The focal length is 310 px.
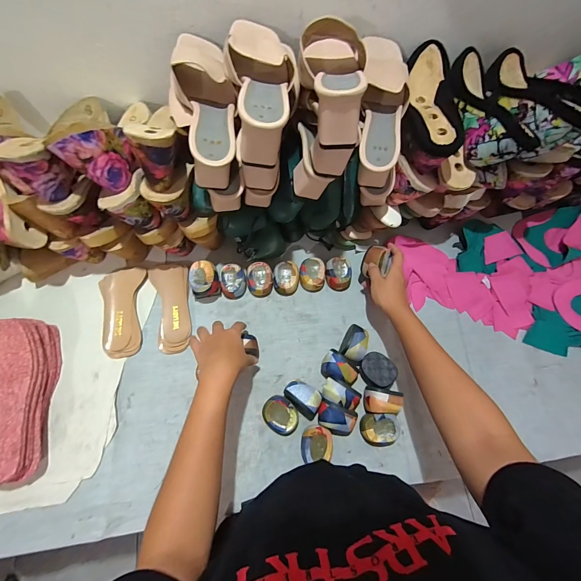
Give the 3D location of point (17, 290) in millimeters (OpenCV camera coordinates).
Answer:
(-511, 0, 576)

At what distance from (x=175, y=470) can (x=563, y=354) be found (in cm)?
69.0

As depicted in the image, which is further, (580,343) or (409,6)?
(580,343)

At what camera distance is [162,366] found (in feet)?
1.799

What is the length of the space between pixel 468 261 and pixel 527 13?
1.428 ft

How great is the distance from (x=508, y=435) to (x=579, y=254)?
0.505m

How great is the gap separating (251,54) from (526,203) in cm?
56.8

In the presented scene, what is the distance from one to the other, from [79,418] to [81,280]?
253 millimetres

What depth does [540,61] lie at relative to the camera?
563 millimetres

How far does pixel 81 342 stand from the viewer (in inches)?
21.76

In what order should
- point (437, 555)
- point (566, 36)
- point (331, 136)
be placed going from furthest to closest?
point (566, 36), point (331, 136), point (437, 555)

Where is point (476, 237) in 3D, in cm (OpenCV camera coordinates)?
(37.5, -10.7, 62.0)

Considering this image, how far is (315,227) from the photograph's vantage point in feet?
1.817

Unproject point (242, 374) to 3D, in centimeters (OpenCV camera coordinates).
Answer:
(-8.5, 15.0, 54.8)

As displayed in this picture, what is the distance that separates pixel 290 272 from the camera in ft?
1.918

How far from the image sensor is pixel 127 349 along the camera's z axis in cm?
55.1

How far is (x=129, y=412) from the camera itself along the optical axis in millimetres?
522

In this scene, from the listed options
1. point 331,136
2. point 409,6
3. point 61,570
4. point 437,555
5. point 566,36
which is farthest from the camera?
point 61,570

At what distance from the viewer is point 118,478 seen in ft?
1.599

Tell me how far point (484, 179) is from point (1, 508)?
0.938 metres

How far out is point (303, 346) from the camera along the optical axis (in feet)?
1.885

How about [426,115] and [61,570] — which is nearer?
[426,115]

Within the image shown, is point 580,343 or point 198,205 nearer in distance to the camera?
point 198,205
